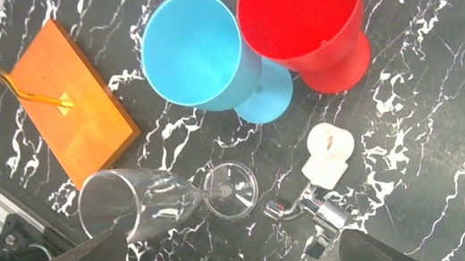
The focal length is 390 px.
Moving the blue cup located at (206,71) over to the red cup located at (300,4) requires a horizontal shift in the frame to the right.
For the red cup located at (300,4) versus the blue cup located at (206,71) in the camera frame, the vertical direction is up.
